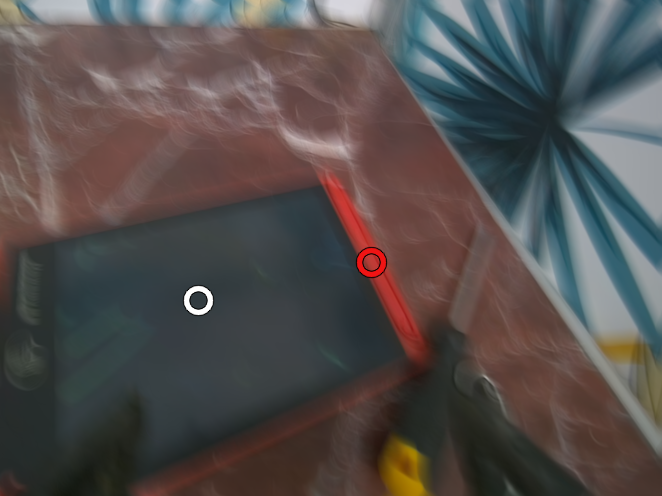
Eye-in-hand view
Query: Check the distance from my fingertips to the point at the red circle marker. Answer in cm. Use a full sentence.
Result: Right now, the point at the red circle marker is 13.6cm from the gripper tips.
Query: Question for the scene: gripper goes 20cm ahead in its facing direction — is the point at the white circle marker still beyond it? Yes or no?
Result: No.
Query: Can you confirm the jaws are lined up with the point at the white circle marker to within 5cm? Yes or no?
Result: No.
